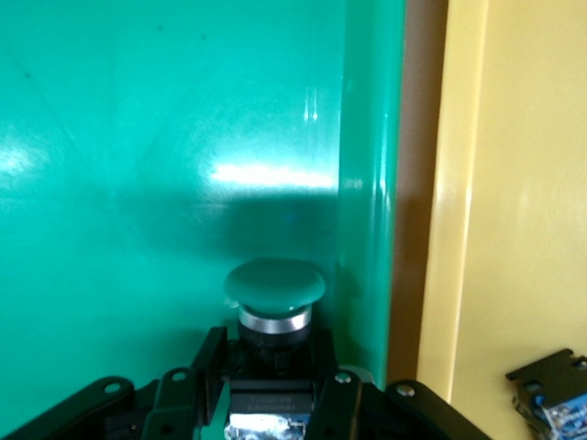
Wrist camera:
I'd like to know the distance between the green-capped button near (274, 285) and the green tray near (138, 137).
9.4 centimeters
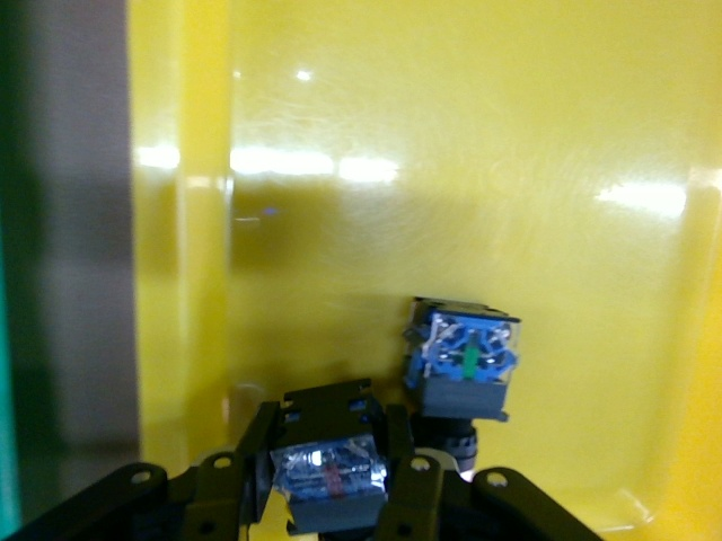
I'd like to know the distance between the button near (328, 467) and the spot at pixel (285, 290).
6.8 centimeters
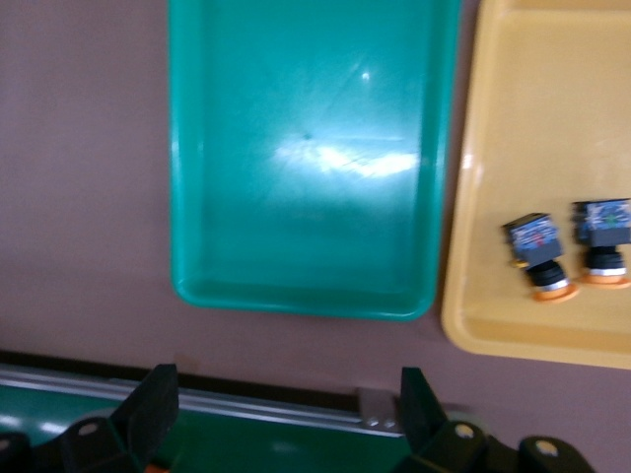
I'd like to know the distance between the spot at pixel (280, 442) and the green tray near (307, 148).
27.1 centimeters
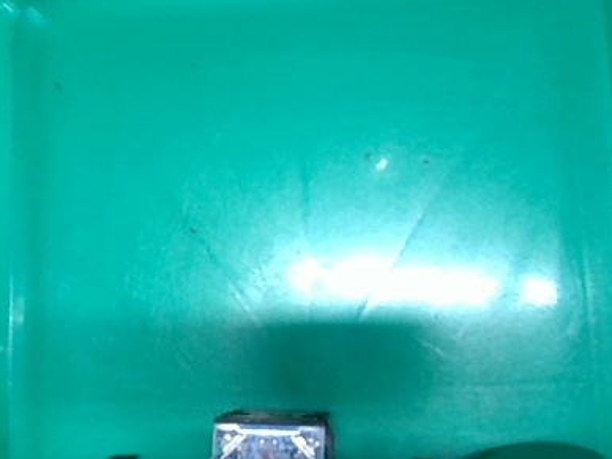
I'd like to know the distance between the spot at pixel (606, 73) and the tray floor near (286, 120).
11.0 centimeters
